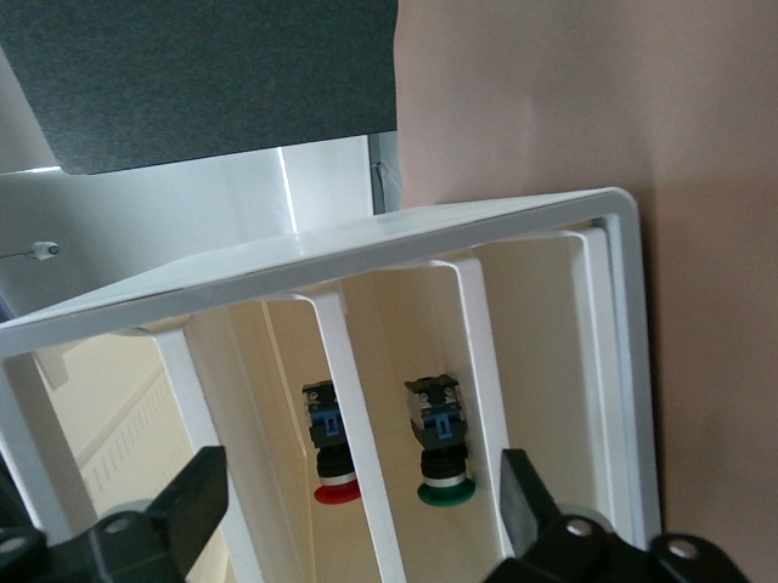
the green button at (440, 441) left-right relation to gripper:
Right.
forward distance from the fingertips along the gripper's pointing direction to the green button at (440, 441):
12.9cm.
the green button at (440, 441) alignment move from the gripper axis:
4.0cm to the right; 4.0cm down.
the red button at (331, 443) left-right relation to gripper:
Left.
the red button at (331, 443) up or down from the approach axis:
Down.
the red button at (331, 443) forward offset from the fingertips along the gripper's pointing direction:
13.9cm.
